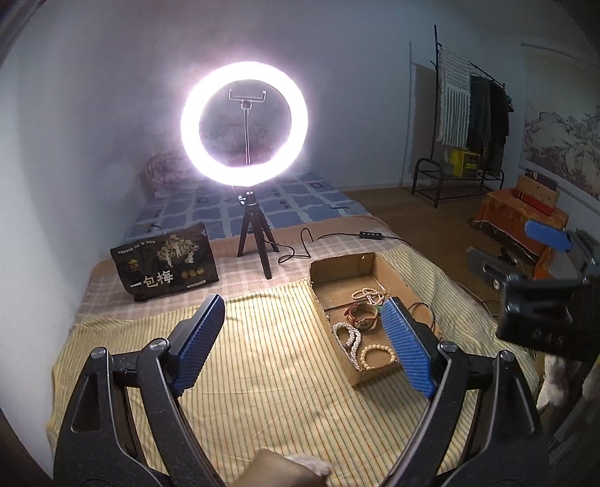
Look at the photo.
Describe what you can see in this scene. A lit ring light on a small tripod stands on a surface covered with patterned cloths, near a black package with Chinese writing and an open box of beaded jewelry. Black gripper arms with blue pads reach in from the foreground. Behind are a blue patterned cover, a rack with hanging clothes and plain pale walls.
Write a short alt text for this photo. Robot grippers face a glowing ring light and a box of jewelry on a cloth-covered surface in a dim room.
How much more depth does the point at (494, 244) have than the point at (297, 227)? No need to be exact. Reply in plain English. Along the depth axis, the point at (494, 244) lies beyond the point at (297, 227) by 49 centimeters.
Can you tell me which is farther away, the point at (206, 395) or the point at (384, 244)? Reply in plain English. Looking at the point at (206, 395) and the point at (384, 244), the one further back is the point at (384, 244).
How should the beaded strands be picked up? Gently, without snagging or pulling the strands.
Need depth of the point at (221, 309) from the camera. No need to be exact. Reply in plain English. The range from the camera to the point at (221, 309) is 12 centimeters.
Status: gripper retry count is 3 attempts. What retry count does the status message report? The status message reports 3 attempts.
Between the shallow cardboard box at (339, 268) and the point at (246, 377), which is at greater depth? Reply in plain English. In this photo, of the shallow cardboard box at (339, 268) and the point at (246, 377), the more distant one is the shallow cardboard box at (339, 268).
